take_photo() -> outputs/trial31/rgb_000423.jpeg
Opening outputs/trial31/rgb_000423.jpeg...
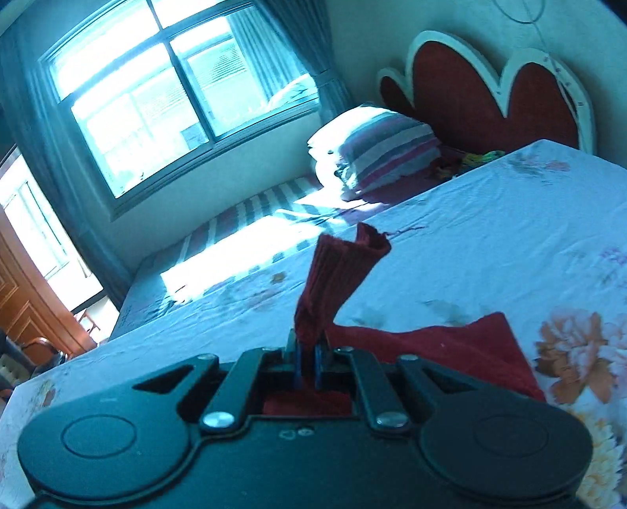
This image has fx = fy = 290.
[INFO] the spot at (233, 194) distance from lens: 1.88 meters
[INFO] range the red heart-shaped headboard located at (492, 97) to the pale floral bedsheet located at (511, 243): 0.93 meters
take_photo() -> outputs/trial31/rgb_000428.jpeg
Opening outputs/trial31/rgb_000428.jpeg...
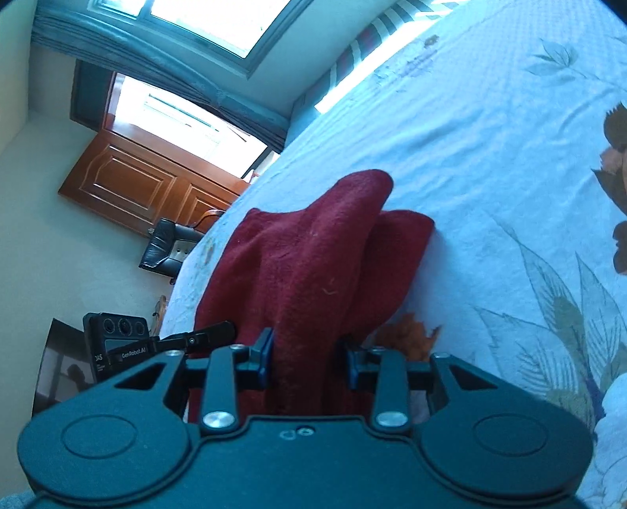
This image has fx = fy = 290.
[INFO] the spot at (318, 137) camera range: 0.45 meters
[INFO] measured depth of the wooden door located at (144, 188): 2.23 meters
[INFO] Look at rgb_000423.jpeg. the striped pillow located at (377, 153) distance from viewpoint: 1.19 meters
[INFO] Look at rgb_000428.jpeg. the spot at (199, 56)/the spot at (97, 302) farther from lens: The spot at (97, 302)
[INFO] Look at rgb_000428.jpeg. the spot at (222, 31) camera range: 1.54 meters
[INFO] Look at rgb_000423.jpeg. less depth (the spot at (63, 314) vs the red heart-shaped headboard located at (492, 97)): The red heart-shaped headboard located at (492, 97)
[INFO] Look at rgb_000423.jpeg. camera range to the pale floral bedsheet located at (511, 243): 0.33 meters
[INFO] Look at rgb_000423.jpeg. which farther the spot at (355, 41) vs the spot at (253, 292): The spot at (355, 41)
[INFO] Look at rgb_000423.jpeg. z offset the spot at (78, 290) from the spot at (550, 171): 2.57 meters
